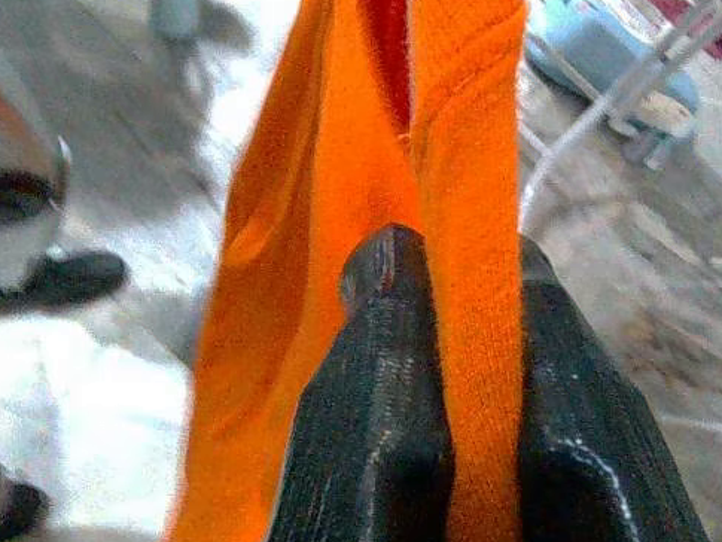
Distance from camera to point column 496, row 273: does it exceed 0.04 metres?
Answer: yes
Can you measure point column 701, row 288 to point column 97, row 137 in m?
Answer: approximately 1.109 metres
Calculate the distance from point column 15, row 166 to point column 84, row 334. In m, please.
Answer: approximately 0.378 metres
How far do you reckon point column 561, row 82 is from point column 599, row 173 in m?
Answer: approximately 0.213 metres
